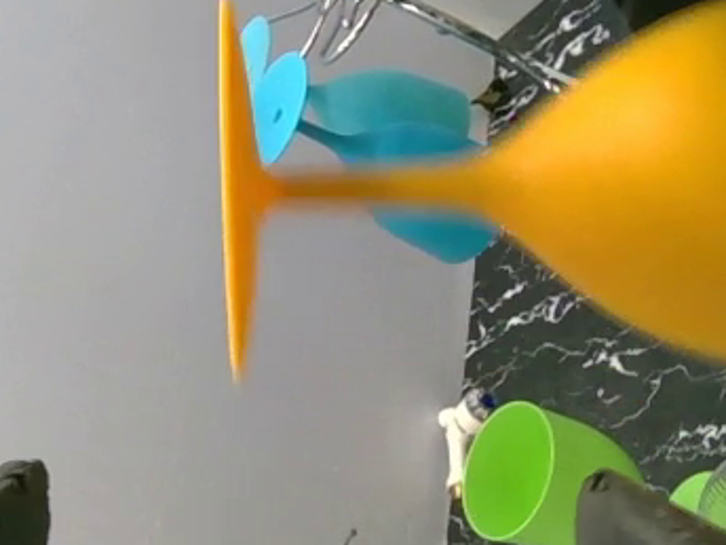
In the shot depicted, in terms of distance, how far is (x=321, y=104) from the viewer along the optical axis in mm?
610

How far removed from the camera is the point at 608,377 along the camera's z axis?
0.73 meters

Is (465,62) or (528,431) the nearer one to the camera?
(528,431)

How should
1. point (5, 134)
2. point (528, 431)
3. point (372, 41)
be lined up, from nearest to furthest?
1. point (528, 431)
2. point (5, 134)
3. point (372, 41)

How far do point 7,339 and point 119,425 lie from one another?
0.11 m

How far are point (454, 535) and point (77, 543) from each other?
0.35 metres

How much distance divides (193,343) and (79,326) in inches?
3.89

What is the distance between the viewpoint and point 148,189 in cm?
81.6

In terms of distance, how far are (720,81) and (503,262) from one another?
0.76 m

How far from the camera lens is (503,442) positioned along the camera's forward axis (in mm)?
553

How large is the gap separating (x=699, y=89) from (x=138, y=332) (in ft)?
2.15

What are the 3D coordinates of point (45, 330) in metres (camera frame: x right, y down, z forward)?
(-0.257, 0.047, 0.726)

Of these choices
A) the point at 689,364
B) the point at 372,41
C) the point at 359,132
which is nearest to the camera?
the point at 359,132

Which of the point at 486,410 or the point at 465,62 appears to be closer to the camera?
the point at 486,410

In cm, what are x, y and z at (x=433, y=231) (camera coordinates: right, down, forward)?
(4.6, -2.6, 61.6)

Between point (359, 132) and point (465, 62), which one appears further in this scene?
point (465, 62)

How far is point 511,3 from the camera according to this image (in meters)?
1.05

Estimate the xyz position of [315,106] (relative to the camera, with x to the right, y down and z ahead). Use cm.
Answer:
(-3.2, -10.6, 60.8)

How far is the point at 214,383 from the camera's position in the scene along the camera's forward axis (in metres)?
0.79

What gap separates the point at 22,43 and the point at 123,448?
0.36 metres

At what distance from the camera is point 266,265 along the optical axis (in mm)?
853

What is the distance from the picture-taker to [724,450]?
1.981 ft

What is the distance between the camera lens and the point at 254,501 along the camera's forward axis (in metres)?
0.77
